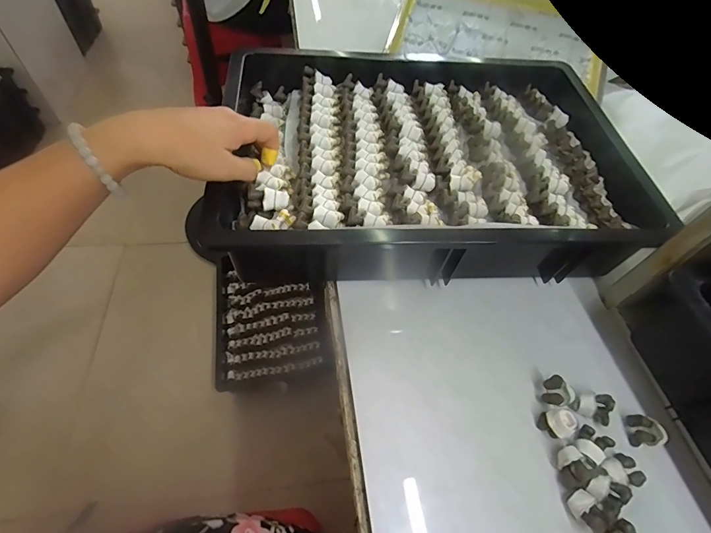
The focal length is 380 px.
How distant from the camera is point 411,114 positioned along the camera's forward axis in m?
0.468

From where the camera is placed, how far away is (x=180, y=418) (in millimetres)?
1013

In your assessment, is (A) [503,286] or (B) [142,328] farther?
(B) [142,328]

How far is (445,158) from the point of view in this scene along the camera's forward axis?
1.370ft

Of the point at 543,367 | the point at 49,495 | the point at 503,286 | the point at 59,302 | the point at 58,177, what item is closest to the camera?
the point at 58,177

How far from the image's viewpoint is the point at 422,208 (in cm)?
37.8

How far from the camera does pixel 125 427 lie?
981mm

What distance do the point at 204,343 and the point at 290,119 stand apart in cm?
86.9

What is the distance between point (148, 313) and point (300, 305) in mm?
453

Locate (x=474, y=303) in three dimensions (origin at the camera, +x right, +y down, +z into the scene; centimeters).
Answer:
(12.8, 4.0, 40.6)

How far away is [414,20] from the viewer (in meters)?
0.664

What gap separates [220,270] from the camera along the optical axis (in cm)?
125.4

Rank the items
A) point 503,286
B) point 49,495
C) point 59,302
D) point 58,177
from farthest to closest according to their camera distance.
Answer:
point 59,302, point 49,495, point 503,286, point 58,177

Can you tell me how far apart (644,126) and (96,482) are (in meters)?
1.332

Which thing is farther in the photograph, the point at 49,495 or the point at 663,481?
the point at 49,495

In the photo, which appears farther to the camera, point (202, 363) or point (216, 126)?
point (202, 363)

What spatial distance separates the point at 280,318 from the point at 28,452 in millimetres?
683

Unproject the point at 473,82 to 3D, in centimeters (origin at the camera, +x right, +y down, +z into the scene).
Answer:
(16.9, -26.5, 54.6)

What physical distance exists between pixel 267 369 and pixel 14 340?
30.16 inches

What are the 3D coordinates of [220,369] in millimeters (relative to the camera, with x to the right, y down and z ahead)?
(-395, 299, 1101)

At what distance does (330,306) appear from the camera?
395mm

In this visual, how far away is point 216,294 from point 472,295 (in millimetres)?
989

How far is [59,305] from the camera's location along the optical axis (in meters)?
1.184
